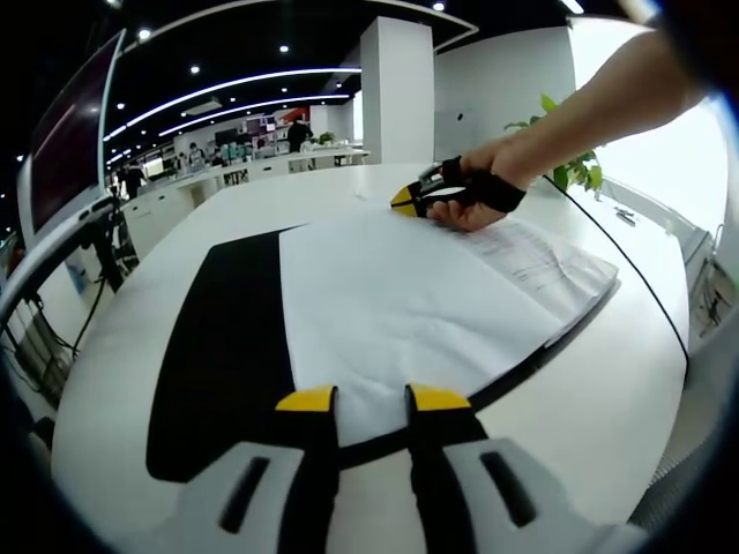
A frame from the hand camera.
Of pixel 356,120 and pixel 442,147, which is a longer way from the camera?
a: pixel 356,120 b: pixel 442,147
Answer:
a
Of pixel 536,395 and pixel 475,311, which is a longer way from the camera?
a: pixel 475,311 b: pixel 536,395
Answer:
a
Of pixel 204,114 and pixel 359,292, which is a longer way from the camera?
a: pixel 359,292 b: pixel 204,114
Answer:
b
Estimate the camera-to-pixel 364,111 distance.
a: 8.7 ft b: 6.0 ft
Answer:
a
